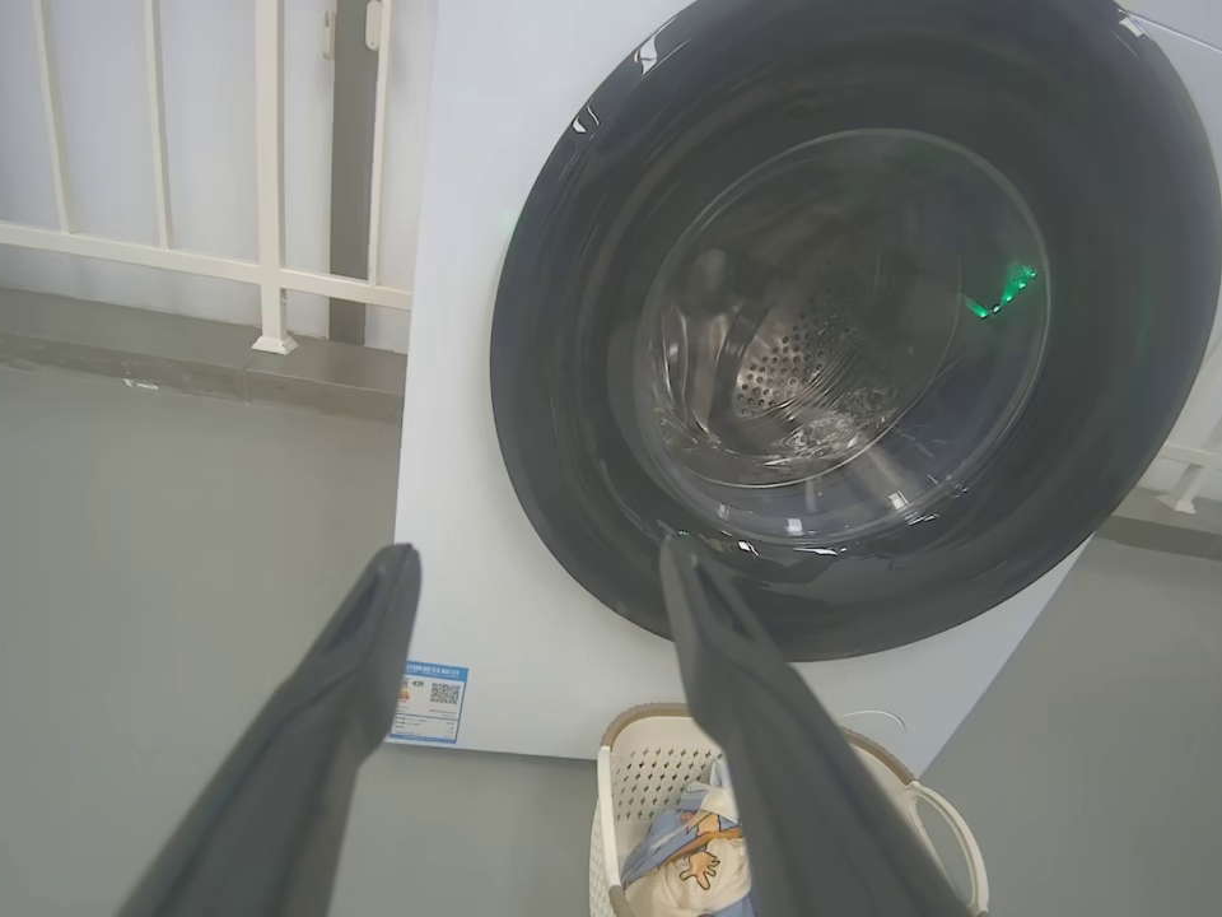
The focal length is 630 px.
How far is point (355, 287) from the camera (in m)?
1.23
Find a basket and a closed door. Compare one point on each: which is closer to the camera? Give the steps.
Basket: pixel (635, 764), depth ≈ 57.7 cm
Closed door: pixel (570, 317), depth ≈ 39.8 cm
Comparison: 39.8 < 57.7
Closer to the camera: closed door
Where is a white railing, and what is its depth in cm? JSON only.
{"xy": [266, 167], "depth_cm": 111.6}
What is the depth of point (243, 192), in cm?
117.6
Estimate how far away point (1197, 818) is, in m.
0.76
